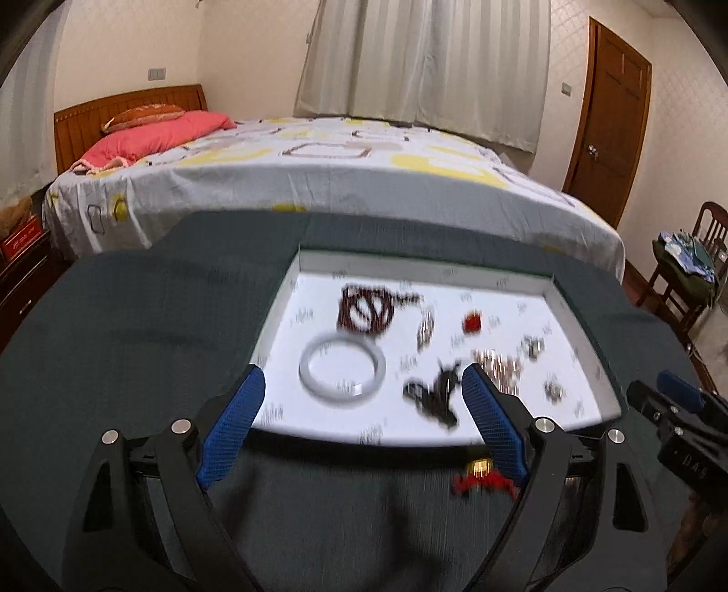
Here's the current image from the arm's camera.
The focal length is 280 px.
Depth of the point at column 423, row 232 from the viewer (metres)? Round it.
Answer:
Roughly 0.48 metres.
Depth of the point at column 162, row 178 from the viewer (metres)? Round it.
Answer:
Roughly 0.53 metres.
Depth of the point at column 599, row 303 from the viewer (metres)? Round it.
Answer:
Roughly 0.35 metres.
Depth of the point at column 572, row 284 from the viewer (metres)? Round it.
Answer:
Roughly 0.39 metres.
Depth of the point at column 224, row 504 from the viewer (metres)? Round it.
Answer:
Roughly 0.13 metres.
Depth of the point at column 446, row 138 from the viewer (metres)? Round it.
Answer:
Roughly 1.37 metres.
